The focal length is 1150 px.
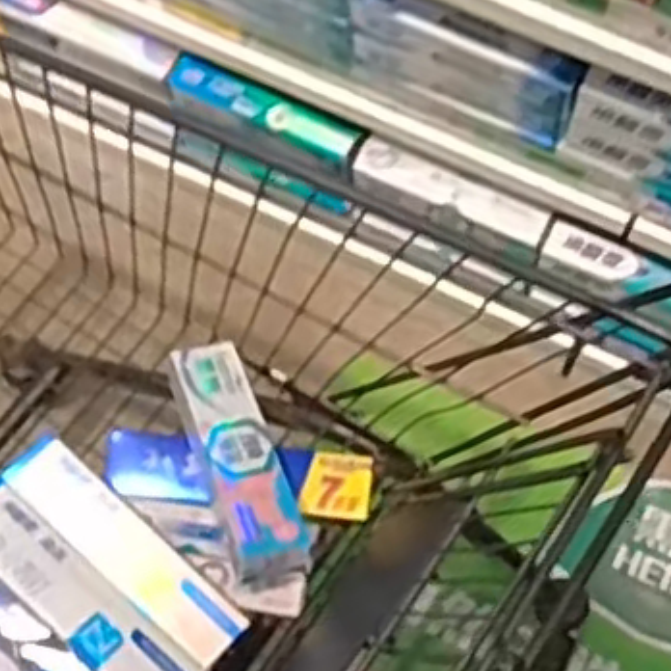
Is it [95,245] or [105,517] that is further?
[95,245]

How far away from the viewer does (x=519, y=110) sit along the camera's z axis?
1.157 meters

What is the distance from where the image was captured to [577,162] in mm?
1191

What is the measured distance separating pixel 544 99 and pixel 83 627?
2.140 feet

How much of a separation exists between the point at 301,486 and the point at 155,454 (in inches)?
5.22

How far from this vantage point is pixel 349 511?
3.317 feet

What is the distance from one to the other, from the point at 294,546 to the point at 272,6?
0.593 m

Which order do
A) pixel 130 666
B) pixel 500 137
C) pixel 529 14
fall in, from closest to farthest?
pixel 130 666 < pixel 529 14 < pixel 500 137

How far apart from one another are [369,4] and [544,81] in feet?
0.614

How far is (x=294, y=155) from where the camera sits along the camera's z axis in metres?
1.375

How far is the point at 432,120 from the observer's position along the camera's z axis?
49.18 inches

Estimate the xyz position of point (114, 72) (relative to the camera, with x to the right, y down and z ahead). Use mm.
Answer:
(-260, -311, 1416)

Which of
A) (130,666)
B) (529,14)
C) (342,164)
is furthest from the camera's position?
(342,164)

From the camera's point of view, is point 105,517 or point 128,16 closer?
point 105,517

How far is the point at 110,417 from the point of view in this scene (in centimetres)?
118.8

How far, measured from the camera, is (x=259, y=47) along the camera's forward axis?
1311 millimetres

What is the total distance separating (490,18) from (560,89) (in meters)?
0.100

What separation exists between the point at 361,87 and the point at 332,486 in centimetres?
46.5

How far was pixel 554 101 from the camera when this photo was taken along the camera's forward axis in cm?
112.6

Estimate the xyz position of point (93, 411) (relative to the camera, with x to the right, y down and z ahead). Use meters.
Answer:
(-0.250, 0.080, 1.209)

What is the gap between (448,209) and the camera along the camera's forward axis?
130.7 cm

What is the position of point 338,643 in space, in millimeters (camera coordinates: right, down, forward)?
(2, 259, 952)

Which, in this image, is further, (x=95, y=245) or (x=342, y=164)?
(x=342, y=164)
